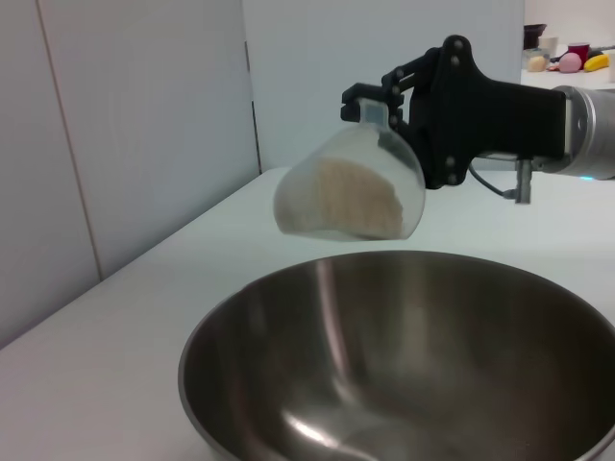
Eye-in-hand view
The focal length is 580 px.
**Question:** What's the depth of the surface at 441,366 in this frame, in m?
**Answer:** 0.392 meters

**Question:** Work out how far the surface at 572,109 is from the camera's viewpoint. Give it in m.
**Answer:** 0.395 meters

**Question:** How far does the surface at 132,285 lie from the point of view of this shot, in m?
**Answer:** 0.595 meters

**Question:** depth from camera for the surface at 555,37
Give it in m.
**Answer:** 2.091 meters

